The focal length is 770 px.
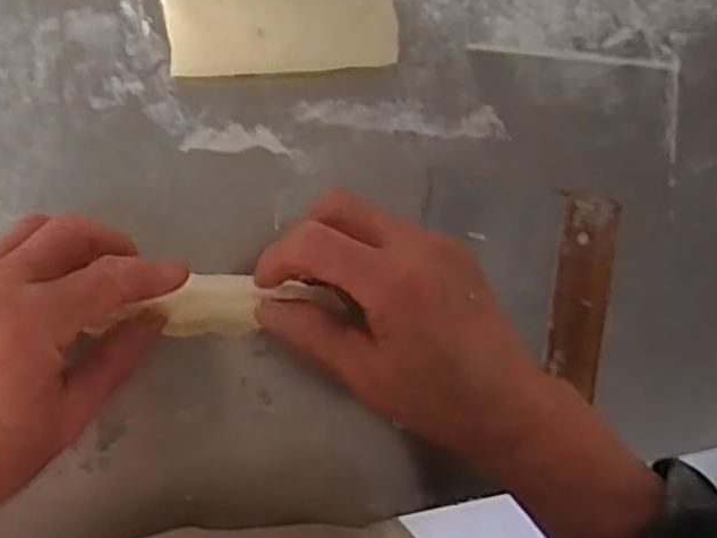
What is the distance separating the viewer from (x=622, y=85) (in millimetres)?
478

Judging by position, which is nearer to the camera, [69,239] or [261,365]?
[69,239]

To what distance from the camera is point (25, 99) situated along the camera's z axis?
15.25 inches

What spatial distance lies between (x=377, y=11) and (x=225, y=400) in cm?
22.8

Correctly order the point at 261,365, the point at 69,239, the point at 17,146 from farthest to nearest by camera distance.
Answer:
1. the point at 261,365
2. the point at 17,146
3. the point at 69,239

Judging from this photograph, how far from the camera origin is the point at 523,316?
1.485 ft

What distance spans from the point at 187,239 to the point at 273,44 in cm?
11.3

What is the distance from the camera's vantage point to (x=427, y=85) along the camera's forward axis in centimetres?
45.2

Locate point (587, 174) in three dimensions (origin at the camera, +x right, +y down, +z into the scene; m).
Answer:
(0.132, -0.055, 0.474)

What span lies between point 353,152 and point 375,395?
150 millimetres

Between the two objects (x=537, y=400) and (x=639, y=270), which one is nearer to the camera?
(x=537, y=400)

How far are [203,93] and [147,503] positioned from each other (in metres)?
0.223

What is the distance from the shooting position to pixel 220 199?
16.36 inches

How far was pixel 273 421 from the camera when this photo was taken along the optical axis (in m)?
0.423

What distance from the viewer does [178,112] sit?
1.344 feet

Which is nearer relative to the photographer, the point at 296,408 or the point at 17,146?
the point at 17,146

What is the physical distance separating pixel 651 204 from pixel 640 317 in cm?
7.0

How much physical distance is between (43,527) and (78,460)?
3.9 centimetres

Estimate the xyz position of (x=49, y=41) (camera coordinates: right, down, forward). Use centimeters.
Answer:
(-16.4, -12.0, 39.2)

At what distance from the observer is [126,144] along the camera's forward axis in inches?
15.75

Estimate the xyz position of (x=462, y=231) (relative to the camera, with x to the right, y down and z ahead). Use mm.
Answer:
(57, -21, 443)

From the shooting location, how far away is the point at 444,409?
1.095 feet

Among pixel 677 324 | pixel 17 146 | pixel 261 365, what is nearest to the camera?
pixel 17 146
